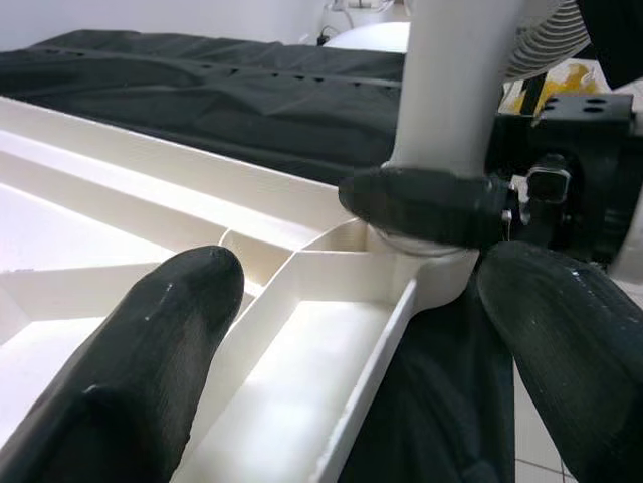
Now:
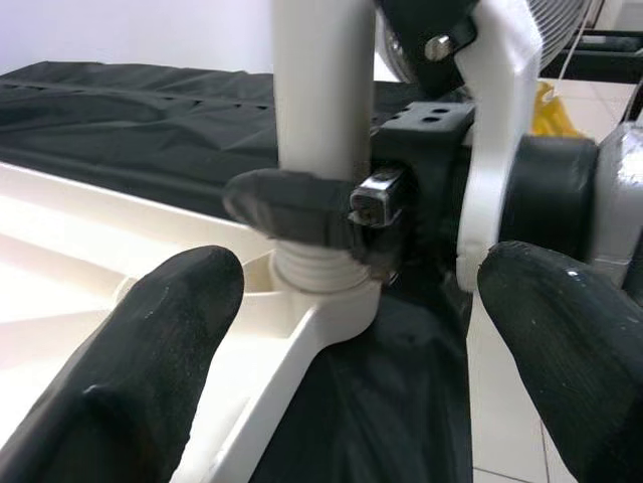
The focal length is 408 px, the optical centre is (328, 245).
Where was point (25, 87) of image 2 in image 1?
[65, 52]
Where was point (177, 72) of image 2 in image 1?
[211, 42]
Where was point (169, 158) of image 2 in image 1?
[211, 121]
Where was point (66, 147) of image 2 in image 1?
[110, 109]
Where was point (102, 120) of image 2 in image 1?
[143, 84]
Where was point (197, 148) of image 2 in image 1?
[239, 113]
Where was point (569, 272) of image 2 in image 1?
on the gripper
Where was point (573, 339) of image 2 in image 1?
on the gripper
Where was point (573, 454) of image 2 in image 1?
on the gripper
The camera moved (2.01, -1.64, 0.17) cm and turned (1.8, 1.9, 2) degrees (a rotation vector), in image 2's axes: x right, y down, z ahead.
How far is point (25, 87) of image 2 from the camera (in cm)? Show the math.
Same point in image 1: (65, 52)
Lens distortion: too large to triangulate
Depth by eye ≈ 46.7 cm
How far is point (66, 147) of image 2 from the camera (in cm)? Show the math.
Same point in image 1: (110, 109)
Lens distortion: small
Corrected for the turn = (110, 109) rotated by (-1.8, -1.9, -2) degrees = (90, 129)
Parallax in x = 90 - 66 = 24 px
Pixels from centre = 90 - 328 = -238 px
Depth = (focal length × move right - pixels from centre × move ahead) / parallax = (408 × 2.01 - (-238) × 0.17) / 24 = (820.08 - (-40.46)) / 24 = 860.54 / 24 = 35.9 cm
